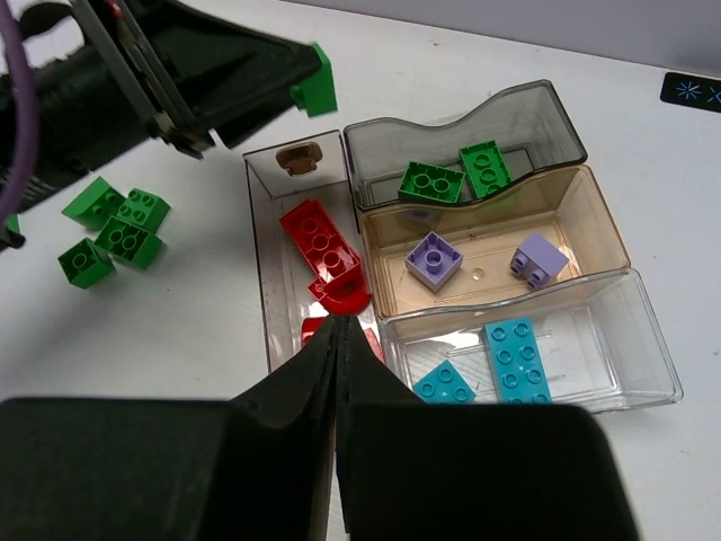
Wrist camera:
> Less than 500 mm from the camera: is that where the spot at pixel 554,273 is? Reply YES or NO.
YES
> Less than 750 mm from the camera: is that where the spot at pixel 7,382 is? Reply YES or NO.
YES
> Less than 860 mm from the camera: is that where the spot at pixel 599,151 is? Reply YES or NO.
YES
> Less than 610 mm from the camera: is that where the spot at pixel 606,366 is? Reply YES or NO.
YES
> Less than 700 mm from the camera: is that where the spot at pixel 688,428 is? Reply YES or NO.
YES
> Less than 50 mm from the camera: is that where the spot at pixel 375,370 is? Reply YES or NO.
NO
